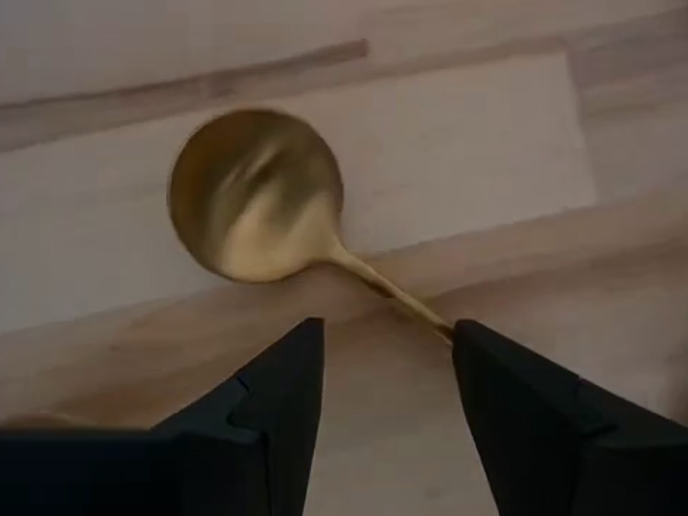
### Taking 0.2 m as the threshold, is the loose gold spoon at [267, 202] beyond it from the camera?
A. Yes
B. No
B

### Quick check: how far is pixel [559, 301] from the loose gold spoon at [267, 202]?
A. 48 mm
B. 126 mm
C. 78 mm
C

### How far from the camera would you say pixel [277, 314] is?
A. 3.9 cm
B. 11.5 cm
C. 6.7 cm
B

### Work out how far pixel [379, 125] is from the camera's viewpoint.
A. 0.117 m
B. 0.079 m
A

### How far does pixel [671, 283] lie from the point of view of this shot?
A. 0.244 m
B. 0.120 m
B

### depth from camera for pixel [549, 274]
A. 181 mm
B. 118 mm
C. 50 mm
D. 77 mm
B

